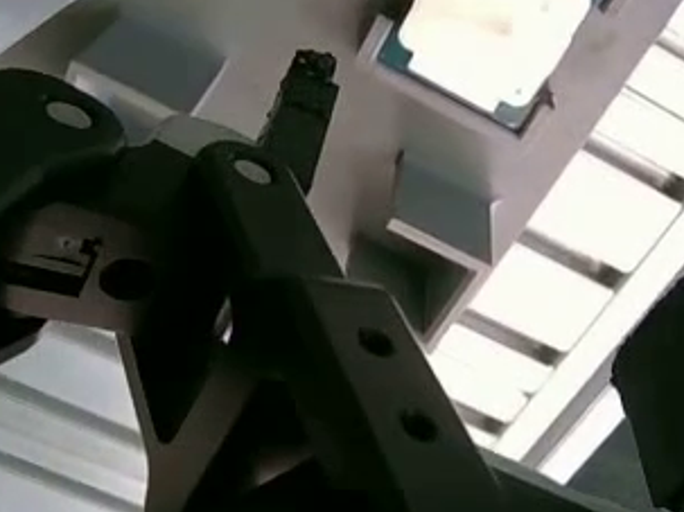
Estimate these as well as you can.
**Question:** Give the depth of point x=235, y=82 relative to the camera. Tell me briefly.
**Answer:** I'd say 11.0 inches.

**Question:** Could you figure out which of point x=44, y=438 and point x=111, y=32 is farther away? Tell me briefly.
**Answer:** I think point x=44, y=438.

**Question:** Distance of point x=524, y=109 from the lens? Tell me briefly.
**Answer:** Roughly 10.2 inches.

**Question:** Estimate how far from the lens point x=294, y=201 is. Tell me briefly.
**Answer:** Estimated at 4.3 inches.

